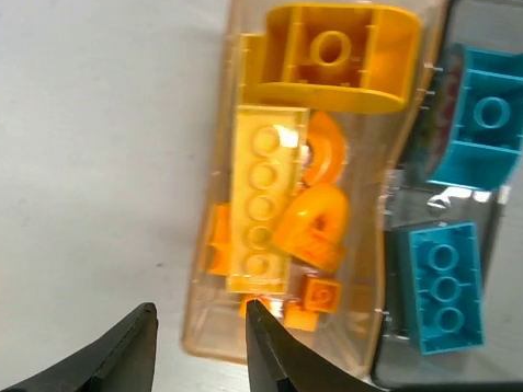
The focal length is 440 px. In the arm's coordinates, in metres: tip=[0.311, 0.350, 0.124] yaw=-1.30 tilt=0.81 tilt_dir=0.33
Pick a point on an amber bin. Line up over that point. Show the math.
Amber bin: at (220, 342)
Where the gripper would land: (218, 278)
Gap right in the image ~ 0.000 m
Gap up in the image ~ -0.037 m
Image right, in the arm's axes = (cos(yaw), sin(yaw)) = (cos(-1.30), sin(-1.30)) = (0.267, -0.964)
Image up, in the arm's axes = (-sin(yaw), cos(yaw)) = (0.964, 0.267)
Move = gap right * image right + gap up * image up = 0.000 * (0.267, -0.964) + (-0.037) * (0.964, 0.267) = (-0.036, -0.010) m
Target = tip + move = (0.311, 0.350) + (-0.036, -0.010) = (0.275, 0.340) m
Distance to move = sqrt((-0.036)**2 + (-0.010)**2) = 0.037 m
Lined up to begin with (within 0.02 m)? 0.037 >= 0.02, so no
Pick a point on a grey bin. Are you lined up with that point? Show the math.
Grey bin: at (389, 356)
Where the gripper would land: (218, 278)
Gap right in the image ~ 0.096 m
Gap up in the image ~ -0.045 m
Image right, in the arm's axes = (cos(yaw), sin(yaw)) = (cos(-1.30), sin(-1.30)) = (0.267, -0.964)
Image up, in the arm's axes = (-sin(yaw), cos(yaw)) = (0.964, 0.267)
Move = gap right * image right + gap up * image up = 0.096 * (0.267, -0.964) + (-0.045) * (0.964, 0.267) = (-0.018, -0.105) m
Target = tip + move = (0.311, 0.350) + (-0.018, -0.105) = (0.293, 0.245) m
Distance to move = sqrt((-0.018)**2 + (-0.105)**2) = 0.107 m
Lined up (within 0.02 m)? 0.107 >= 0.02, so no
